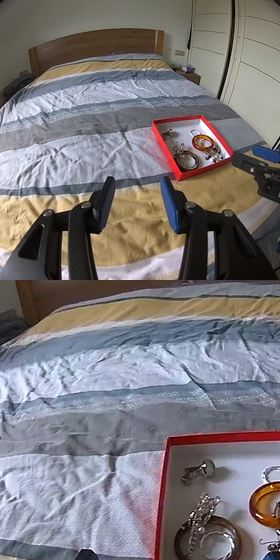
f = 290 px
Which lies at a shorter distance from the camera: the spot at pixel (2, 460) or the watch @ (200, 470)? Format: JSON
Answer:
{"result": "watch @ (200, 470)"}
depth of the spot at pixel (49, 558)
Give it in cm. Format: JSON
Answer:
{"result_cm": 31.3}
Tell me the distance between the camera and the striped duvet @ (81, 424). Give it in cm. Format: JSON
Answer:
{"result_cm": 57.1}
